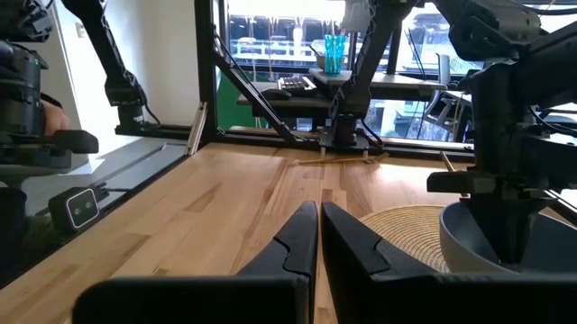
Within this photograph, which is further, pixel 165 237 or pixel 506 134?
pixel 165 237

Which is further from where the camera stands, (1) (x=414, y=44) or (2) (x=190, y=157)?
(1) (x=414, y=44)

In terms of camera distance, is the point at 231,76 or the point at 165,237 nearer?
the point at 165,237

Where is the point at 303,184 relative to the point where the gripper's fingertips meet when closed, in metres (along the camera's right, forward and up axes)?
(0.010, 0.456, -0.021)

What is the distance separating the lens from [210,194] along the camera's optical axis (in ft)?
1.650

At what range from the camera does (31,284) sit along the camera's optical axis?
0.988 feet

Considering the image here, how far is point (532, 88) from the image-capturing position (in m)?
0.267

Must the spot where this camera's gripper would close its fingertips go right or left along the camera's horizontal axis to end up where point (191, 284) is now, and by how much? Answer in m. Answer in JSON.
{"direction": "left", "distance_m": 0.023}

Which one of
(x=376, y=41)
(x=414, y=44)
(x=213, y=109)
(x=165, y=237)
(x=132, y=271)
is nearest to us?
(x=132, y=271)

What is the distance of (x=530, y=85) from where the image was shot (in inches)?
10.54

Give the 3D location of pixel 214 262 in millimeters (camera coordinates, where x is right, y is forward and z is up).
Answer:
(-93, 347, -117)

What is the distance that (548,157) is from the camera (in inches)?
10.60

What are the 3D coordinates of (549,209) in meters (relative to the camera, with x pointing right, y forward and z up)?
(0.459, 0.520, -0.082)

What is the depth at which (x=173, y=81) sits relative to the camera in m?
3.195

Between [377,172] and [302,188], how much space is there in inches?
7.52

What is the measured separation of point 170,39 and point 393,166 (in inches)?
121.82

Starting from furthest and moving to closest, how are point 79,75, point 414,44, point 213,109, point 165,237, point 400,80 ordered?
point 414,44 > point 79,75 > point 400,80 > point 213,109 > point 165,237

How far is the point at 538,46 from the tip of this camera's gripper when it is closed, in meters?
0.284

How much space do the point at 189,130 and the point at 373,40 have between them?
1.705ft

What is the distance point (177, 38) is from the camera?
304.0 centimetres

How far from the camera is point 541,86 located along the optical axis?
0.853 ft

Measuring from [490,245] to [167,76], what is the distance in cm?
342.9

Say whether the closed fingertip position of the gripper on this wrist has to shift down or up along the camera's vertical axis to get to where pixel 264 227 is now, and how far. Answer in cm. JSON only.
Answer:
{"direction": "down", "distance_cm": 7.3}

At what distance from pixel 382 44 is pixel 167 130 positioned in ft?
1.913

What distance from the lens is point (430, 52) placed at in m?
3.127

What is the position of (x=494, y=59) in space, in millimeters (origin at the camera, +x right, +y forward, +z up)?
(208, 300, 107)

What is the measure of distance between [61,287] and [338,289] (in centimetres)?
34.4
